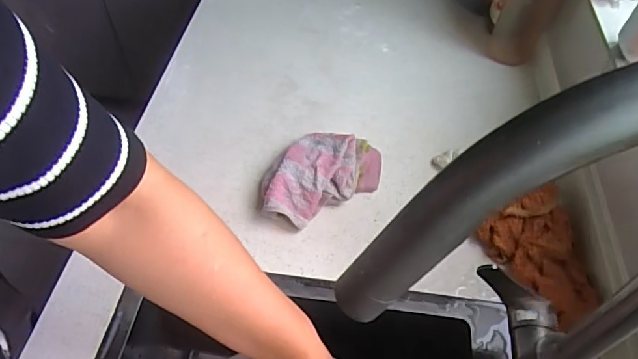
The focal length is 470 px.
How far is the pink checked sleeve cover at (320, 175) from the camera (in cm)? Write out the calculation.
Edges: (261, 209), (376, 149)
Actual size ~ 16.7 cm
Size in pixels = sqrt((376 - 261)**2 + (209 - 149)**2) = 130 px
Distance = focal length * actual size / size in pixels = 470 * 16.7 / 130 = 60.4 cm
